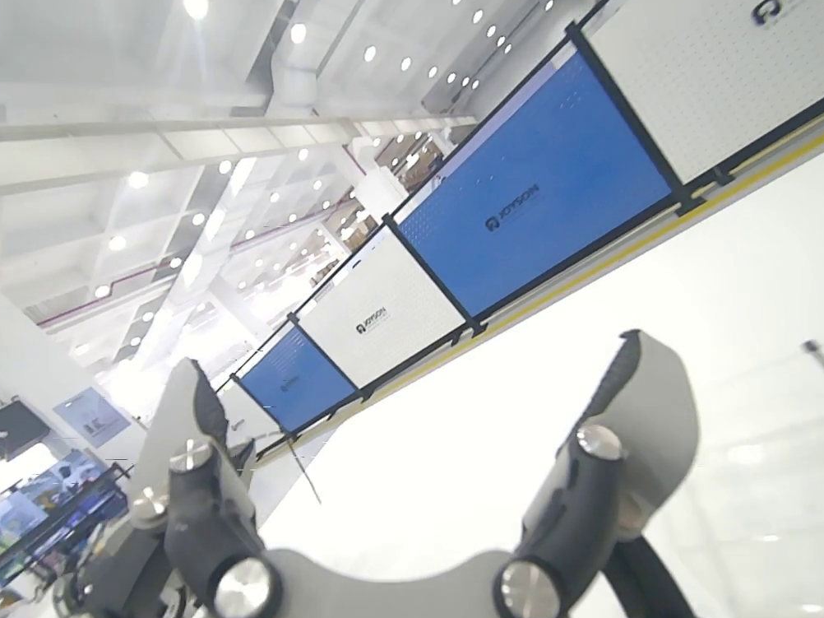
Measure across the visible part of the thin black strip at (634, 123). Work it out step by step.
Physical size: about 110.3 cm
Endpoints: (568, 26), (691, 206)
Size in pixels = sqrt((691 - 568)^2 + (206 - 26)^2) = 218 px
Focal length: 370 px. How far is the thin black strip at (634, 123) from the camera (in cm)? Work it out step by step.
Depth = focal length * physical size / size in pixels = 370 * 110.3 / 218 = 187.2 cm
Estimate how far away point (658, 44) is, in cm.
163.9
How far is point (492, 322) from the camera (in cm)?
278.4
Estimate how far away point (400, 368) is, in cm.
329.1
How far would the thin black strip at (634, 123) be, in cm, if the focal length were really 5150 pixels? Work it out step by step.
Depth = focal length * physical size / size in pixels = 5150 * 110.3 / 218 = 2605.7 cm
